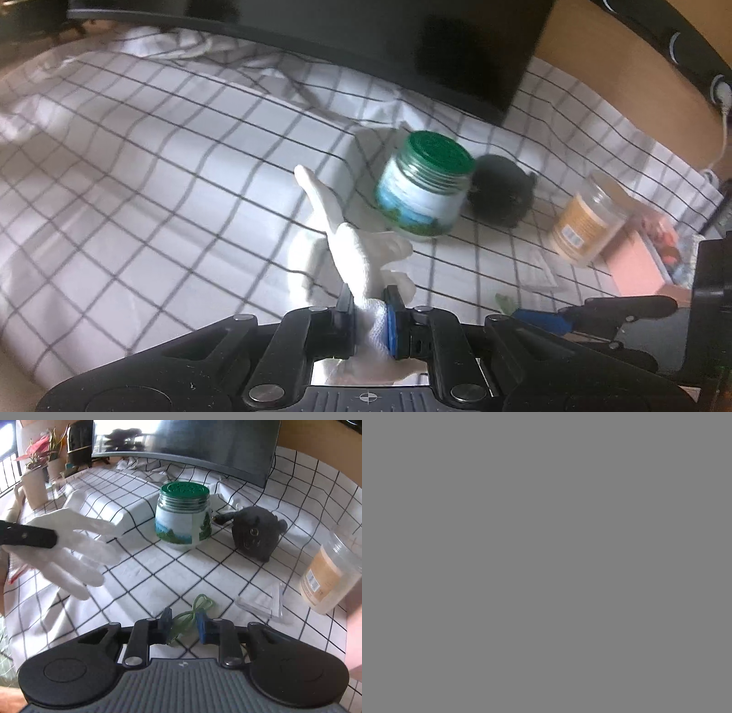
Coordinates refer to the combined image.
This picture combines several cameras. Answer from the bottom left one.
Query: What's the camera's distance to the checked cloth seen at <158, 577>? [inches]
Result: 8.2 inches
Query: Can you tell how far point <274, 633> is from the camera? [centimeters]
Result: 7.3 centimeters
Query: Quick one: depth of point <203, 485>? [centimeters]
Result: 21.0 centimeters
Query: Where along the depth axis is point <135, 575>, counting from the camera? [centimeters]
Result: 20.7 centimeters
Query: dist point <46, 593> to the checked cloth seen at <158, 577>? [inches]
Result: 6.5 inches
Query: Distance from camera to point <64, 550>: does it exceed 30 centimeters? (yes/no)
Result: No
